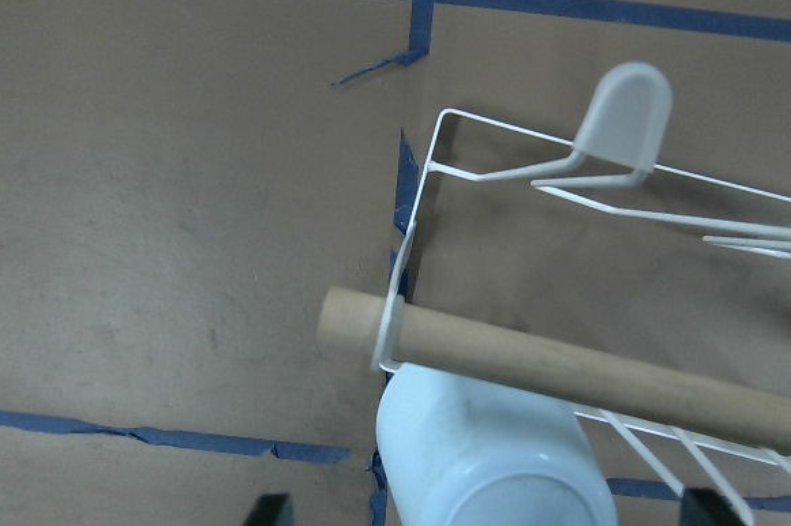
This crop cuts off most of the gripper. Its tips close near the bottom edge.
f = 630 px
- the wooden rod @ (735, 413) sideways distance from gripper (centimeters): right by 5.8
